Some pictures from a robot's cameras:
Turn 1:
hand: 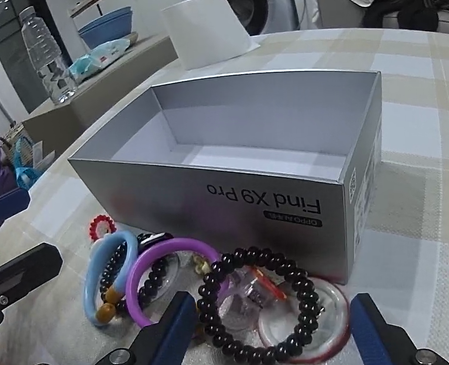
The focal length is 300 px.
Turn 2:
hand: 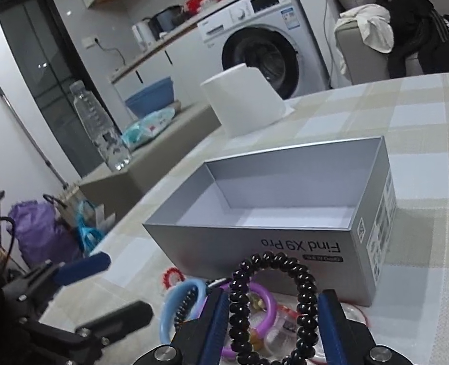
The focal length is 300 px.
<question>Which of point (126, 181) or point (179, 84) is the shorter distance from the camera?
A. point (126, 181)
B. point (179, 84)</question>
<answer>A</answer>
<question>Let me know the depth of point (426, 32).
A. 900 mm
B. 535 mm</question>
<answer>A</answer>
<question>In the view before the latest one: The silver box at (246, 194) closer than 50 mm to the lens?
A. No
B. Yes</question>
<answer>A</answer>
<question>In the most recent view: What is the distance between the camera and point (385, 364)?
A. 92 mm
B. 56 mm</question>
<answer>B</answer>
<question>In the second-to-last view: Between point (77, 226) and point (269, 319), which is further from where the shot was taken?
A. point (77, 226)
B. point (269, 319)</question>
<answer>A</answer>
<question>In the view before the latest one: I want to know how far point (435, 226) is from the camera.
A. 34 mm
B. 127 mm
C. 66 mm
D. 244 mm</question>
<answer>B</answer>
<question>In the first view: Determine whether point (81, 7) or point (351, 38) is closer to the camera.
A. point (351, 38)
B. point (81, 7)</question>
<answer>A</answer>
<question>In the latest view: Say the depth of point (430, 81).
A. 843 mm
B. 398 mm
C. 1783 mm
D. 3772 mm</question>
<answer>B</answer>
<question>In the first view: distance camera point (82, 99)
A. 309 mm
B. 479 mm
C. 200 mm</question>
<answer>B</answer>
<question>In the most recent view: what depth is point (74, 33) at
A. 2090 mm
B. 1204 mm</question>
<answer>A</answer>
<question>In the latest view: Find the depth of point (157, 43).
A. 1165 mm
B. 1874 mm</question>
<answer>B</answer>
